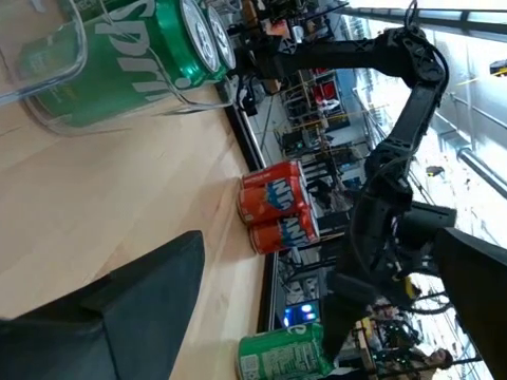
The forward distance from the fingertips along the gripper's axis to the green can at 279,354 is 24.0 cm.
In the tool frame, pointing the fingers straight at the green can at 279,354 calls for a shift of 1.4 cm to the left and 29.0 cm down.
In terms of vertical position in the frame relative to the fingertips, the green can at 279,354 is further down.
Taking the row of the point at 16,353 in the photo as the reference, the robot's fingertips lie above it.
